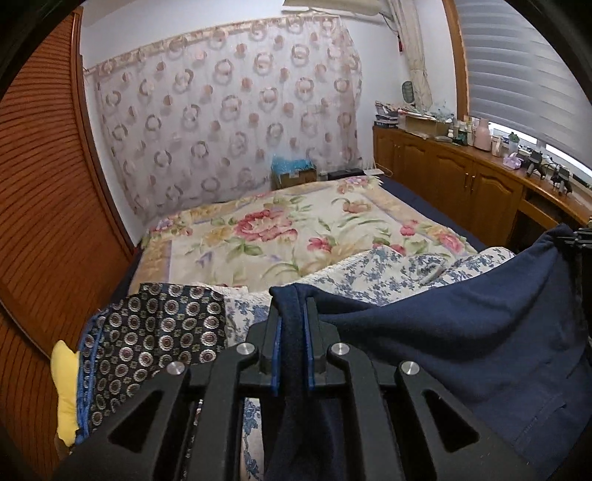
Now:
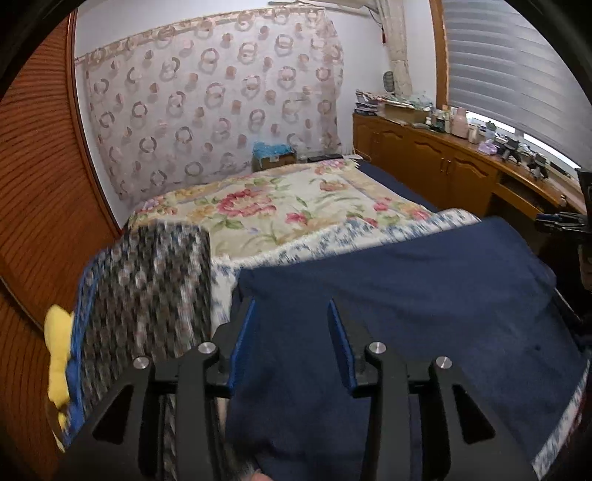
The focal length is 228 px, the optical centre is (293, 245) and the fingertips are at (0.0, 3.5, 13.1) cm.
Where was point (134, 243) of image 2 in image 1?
[135, 309]
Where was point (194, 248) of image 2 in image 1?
[206, 323]
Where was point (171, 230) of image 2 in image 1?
[177, 297]
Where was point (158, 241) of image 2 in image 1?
[162, 310]
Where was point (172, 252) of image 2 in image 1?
[180, 325]
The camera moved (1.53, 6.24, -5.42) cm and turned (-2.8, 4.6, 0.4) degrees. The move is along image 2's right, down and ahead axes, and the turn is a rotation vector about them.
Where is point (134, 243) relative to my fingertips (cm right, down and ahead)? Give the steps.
Match in image 1: (135, 309)
Lens distortion: too large to triangulate
Estimated depth ≈ 23.7 cm
Right of the camera ≈ -20.0 cm
Down from the camera ≈ -0.3 cm
From the fingertips = (right, down, depth) - fingertips = (-20.0, -0.3, 23.7) - (0.0, 3.5, 13.1) = (-20.0, -3.8, 10.6) cm
Between the fingers? no
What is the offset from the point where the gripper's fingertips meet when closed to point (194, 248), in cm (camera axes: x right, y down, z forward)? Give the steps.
Match in image 1: (206, 323)
Lens distortion: too large to triangulate
Estimated depth ≈ 25.7 cm
Right of the camera ≈ -11.9 cm
Down from the camera ≈ 0.3 cm
From the fingertips = (right, down, depth) - fingertips = (-11.9, 0.3, 25.7) - (0.0, 3.5, 13.1) = (-11.9, -3.2, 12.6) cm
Between the fingers? no
